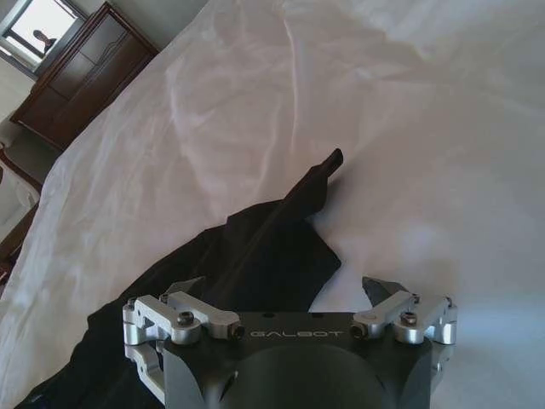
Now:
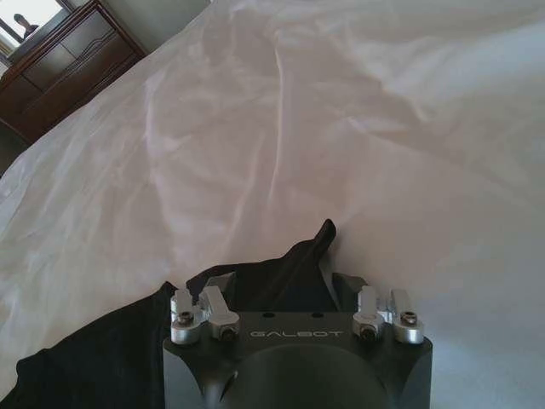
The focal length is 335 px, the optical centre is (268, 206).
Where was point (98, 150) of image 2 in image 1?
[130, 139]
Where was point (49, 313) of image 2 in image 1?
[110, 275]
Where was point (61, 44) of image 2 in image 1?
[80, 52]
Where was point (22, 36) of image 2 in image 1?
[42, 51]
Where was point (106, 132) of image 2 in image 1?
[135, 122]
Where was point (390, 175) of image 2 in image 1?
[396, 110]
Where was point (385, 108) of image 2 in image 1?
[389, 54]
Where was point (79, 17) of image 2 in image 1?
[93, 24]
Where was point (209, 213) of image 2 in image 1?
[239, 171]
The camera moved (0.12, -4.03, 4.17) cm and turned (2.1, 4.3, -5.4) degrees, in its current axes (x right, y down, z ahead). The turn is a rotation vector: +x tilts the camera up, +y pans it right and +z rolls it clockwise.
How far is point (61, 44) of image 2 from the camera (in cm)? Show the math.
In image 1: (80, 52)
Lens distortion: small
Without the rotation = (80, 52) rotated by (-2.1, -4.3, 5.4) degrees = (65, 42)
Shift in x = 65 - 61 = 4 px, too small to triangulate
Estimated depth: about 230.1 cm
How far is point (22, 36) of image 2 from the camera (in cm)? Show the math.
In image 1: (42, 51)
Lens distortion: small
Without the rotation = (42, 51) rotated by (-2.1, -4.3, 5.4) degrees = (24, 35)
Shift in x = 24 - 22 = 2 px, too small to triangulate
Estimated depth: about 254.9 cm
